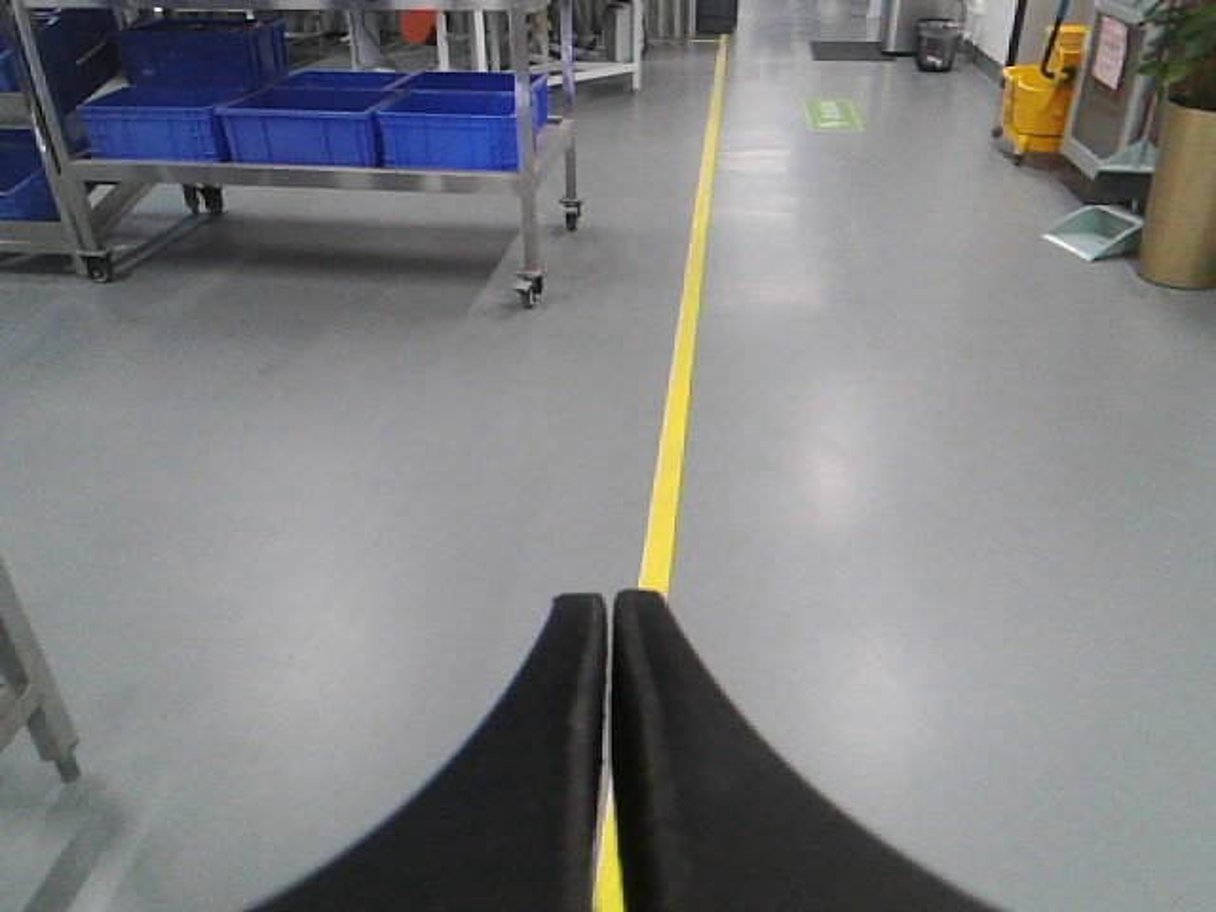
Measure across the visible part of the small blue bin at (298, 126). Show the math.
Real size ~ 45.2 cm
Edge pixels: (224, 124), (372, 128)
Size in pixels = sqrt((372 - 224)**2 + (128 - 124)**2) = 148 px
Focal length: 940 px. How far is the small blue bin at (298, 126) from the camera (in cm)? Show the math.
Depth = focal length * real size / size in pixels = 940 * 45.2 / 148 = 287.1 cm
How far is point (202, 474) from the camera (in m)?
2.04
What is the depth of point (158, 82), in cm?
304.4
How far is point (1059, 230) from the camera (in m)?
3.33
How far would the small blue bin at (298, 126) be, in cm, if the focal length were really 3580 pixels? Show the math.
Depth = focal length * real size / size in pixels = 3580 * 45.2 / 148 = 1093.4 cm
